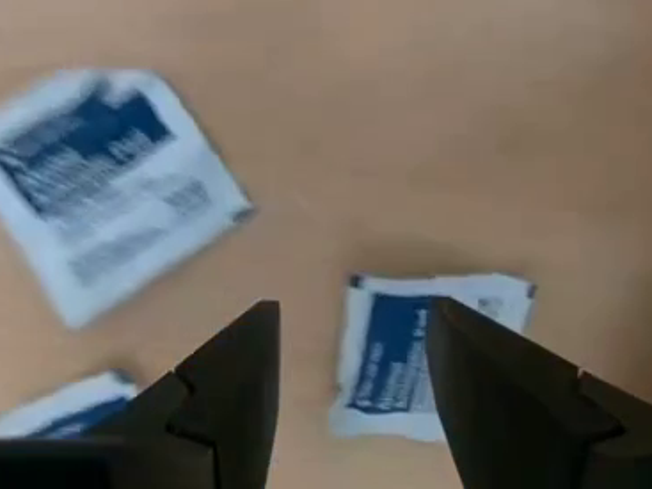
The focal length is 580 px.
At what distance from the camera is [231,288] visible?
0.139 m

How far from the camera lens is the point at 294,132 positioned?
0.423ft

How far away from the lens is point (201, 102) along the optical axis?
124 millimetres

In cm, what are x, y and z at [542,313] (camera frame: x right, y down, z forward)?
(5.6, 1.8, 15.2)

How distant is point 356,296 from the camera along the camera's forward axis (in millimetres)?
144

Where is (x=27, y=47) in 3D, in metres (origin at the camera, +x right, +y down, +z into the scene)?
(-0.062, -0.041, 0.115)

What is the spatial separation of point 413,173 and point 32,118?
0.086 m

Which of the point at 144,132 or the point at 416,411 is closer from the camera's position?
the point at 144,132

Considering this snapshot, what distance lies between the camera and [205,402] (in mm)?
66

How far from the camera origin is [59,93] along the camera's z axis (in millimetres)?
119

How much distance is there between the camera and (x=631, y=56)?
5.28 inches

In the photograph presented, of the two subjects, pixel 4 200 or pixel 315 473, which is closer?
pixel 4 200

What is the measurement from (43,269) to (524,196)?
11.5cm

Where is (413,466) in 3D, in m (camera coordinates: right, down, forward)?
(0.024, 0.061, 0.162)

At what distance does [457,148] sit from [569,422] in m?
0.083

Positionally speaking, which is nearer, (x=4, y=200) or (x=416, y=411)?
(x=4, y=200)

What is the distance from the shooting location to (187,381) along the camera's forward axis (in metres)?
0.071

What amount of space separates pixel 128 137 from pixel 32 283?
1.65 inches

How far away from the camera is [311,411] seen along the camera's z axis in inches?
6.00

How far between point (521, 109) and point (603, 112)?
0.066 ft

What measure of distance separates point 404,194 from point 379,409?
0.058 meters
